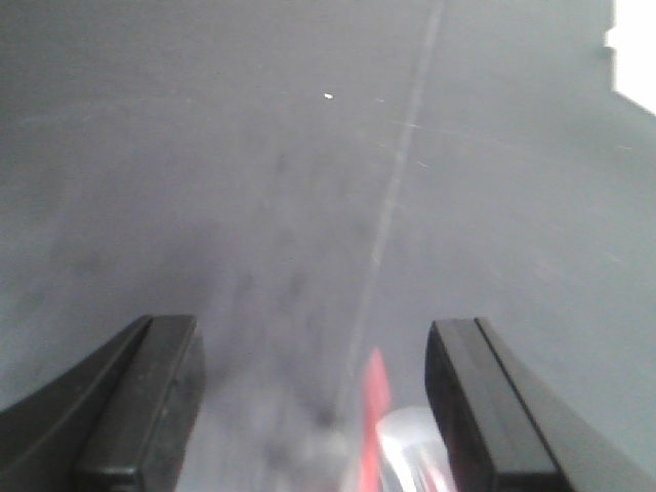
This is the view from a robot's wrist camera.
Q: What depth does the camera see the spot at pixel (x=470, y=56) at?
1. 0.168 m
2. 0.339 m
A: 2
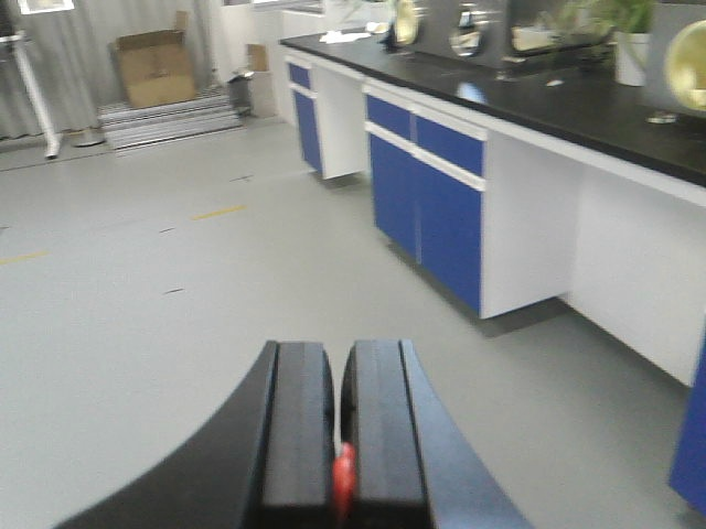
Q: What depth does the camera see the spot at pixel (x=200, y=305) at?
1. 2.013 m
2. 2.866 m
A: 1
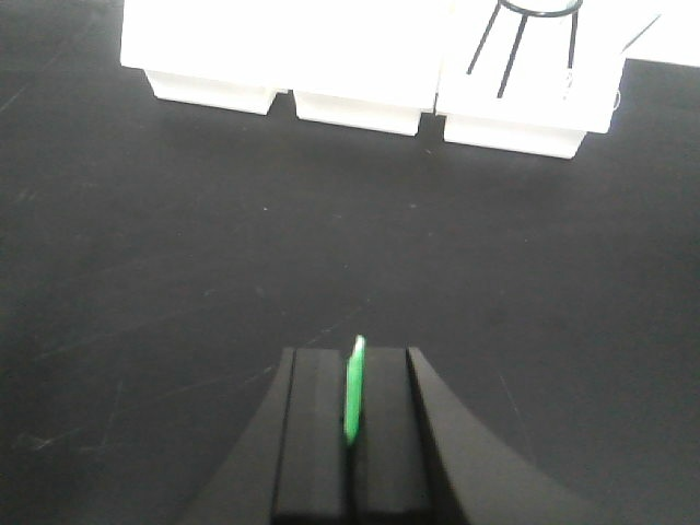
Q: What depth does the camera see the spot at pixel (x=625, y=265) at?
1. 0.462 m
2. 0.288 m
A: 1
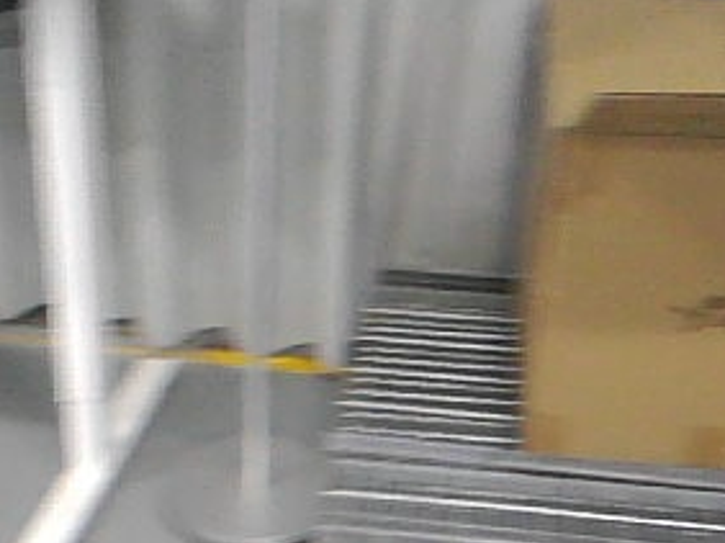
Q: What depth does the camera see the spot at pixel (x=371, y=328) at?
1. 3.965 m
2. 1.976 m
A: 2
